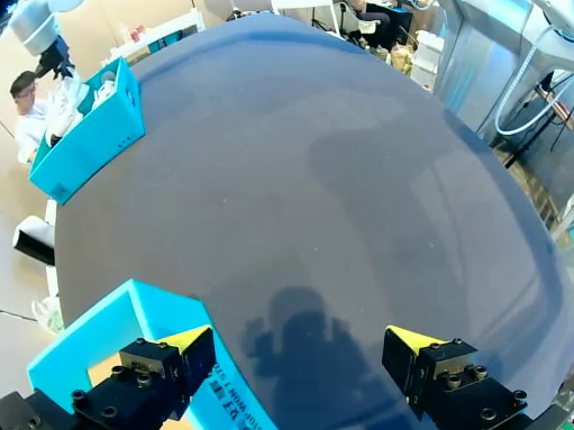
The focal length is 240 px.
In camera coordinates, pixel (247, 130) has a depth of 42.0 centimeters.
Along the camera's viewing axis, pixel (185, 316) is 22.2 centimeters out.
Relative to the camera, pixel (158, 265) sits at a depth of 31.8 centimeters.
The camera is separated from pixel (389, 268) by 29.0 centimeters.
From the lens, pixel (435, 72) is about 145.0 centimeters away.
